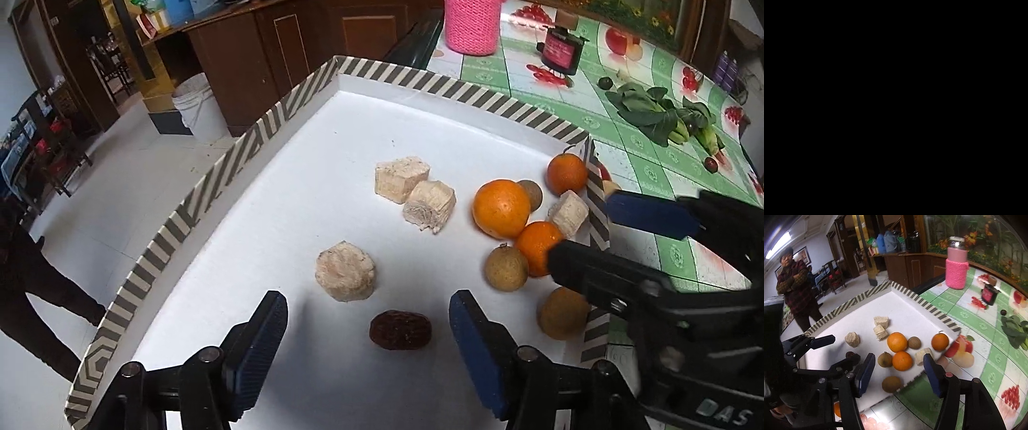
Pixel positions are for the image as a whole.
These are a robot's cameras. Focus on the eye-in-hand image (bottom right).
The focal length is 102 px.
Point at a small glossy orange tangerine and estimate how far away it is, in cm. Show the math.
Pixel: (902, 360)
Edges: (893, 367), (910, 355)
Apparent size = sqrt((910 - 893)^2 + (367 - 355)^2) = 21 px
True size: about 3.1 cm
Depth = focal length * true size / apparent size = 102 * 3.1 / 21 = 15.1 cm
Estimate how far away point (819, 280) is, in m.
2.153
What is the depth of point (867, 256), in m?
1.586
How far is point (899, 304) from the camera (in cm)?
24.7
